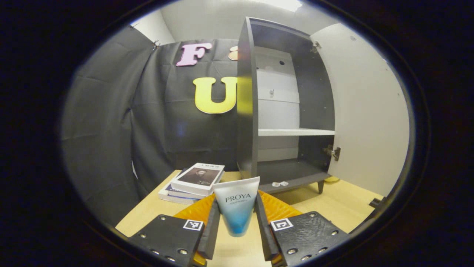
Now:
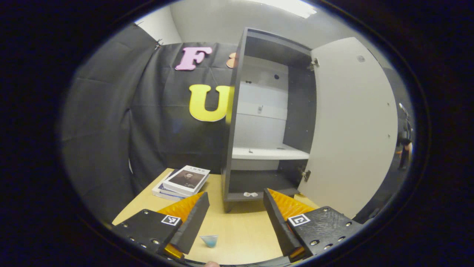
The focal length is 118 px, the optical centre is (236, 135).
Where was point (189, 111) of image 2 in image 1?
[195, 104]
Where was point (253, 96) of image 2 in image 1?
[263, 81]
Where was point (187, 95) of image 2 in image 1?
[191, 89]
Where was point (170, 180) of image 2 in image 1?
[180, 179]
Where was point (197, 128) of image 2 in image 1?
[205, 123]
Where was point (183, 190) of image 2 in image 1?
[196, 189]
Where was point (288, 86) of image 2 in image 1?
[294, 71]
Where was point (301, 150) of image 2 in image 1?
[322, 129]
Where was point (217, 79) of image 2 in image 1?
[221, 71]
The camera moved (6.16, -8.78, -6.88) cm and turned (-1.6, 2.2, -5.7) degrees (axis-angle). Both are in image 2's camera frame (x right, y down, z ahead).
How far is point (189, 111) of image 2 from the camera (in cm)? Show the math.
Match in image 1: (195, 104)
Lens distortion: too large to triangulate
Depth by eye ≈ 82.0 cm
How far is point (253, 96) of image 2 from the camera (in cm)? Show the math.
Match in image 1: (263, 81)
Lens distortion: too large to triangulate
Depth by eye ≈ 66.2 cm
